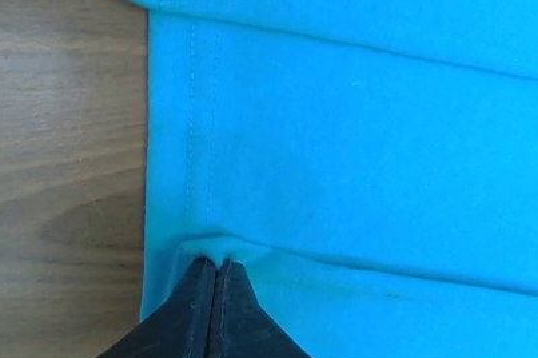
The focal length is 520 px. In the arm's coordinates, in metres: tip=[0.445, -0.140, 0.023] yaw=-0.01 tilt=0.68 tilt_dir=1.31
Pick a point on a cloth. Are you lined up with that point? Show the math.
Cloth: pixel (406, 79)
Going straight down, the gripper lands at: (216, 264)
Error right in the picture ≈ 0.055 m
Error up in the picture ≈ 0.054 m
Picture right, in the arm's axes = (cos(yaw), sin(yaw)) = (cos(-0.01), sin(-0.01)) = (1.000, -0.010)
Picture up, in the arm's axes = (-sin(yaw), cos(yaw)) = (0.010, 1.000)
Move = error right · picture right + error up · picture up = 0.055 · (1.000, -0.010) + 0.054 · (0.010, 1.000) = (0.056, 0.053) m
New position = tip + move = (0.445, -0.140) + (0.056, 0.053) = (0.501, -0.087) m
Distance to move = √(0.056² + 0.053²) = 0.077 m
Lined up (within 0.02 m)? 0.077 ≥ 0.02, so no
